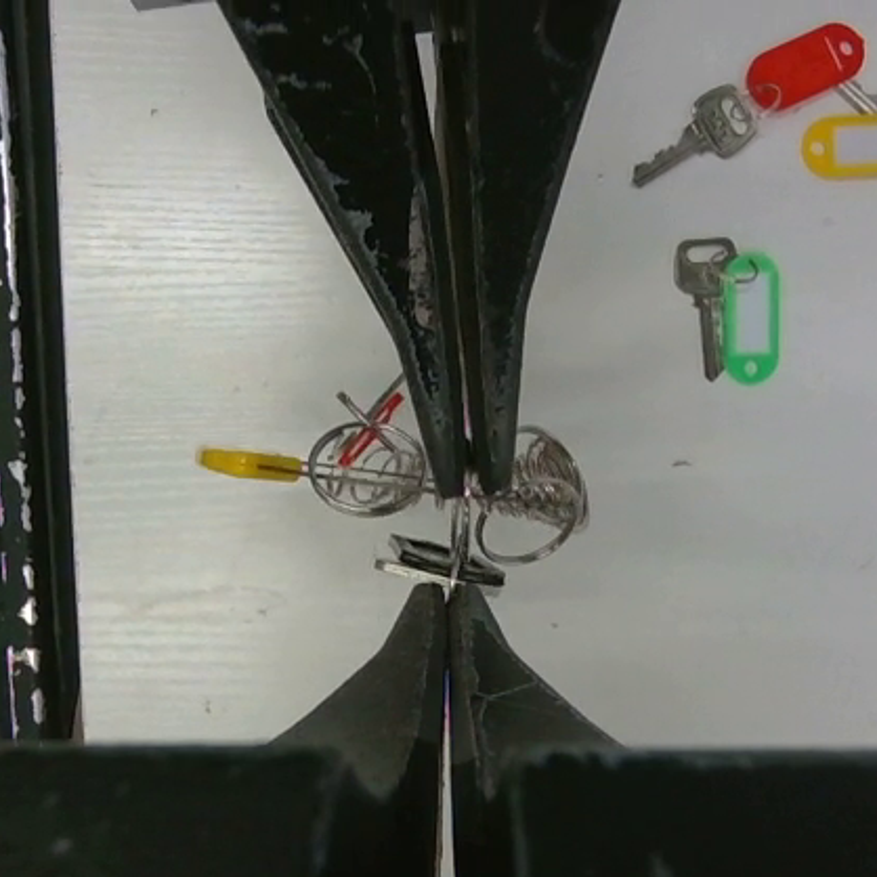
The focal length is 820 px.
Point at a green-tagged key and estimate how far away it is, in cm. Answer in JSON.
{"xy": [750, 298], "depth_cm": 30.7}
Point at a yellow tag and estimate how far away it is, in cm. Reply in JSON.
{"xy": [875, 145], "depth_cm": 30.7}
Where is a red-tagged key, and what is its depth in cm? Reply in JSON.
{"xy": [825, 57], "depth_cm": 30.1}
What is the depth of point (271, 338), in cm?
29.0
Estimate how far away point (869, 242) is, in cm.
31.0
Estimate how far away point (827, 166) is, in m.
0.31
